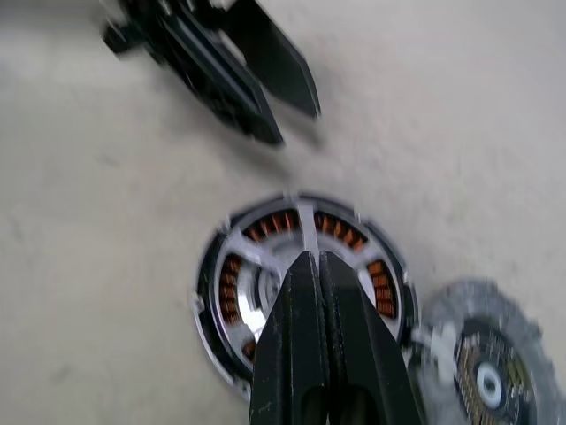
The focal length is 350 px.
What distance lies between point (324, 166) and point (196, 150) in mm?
72

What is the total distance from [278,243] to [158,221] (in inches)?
2.63

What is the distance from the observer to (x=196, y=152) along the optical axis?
0.19m

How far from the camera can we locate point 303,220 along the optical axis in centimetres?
12.3

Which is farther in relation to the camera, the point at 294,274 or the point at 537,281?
the point at 537,281

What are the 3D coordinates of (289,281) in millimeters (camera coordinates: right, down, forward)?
(3, 16, 82)

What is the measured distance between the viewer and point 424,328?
133mm

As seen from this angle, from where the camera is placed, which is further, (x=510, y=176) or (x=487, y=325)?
(x=510, y=176)

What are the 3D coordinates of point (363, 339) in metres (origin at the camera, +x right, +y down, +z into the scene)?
(0.016, 0.024, 0.066)

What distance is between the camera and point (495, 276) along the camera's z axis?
7.31 inches

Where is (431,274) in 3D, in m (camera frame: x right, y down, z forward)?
(0.078, 0.031, 0.176)

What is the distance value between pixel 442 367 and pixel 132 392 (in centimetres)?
11.1

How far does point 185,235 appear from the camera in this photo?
0.16 meters

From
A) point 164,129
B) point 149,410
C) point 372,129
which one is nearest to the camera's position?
point 149,410

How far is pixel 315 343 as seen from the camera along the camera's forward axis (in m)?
0.07

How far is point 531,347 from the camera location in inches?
5.69

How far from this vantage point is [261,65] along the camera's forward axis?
7.66 inches

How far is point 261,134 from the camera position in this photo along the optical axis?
0.550ft

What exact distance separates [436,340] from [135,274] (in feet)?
0.40

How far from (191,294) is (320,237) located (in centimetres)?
6.0

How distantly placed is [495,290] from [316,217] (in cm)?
9.2

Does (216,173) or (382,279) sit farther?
(216,173)

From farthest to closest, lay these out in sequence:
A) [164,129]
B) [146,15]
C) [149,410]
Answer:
1. [164,129]
2. [146,15]
3. [149,410]
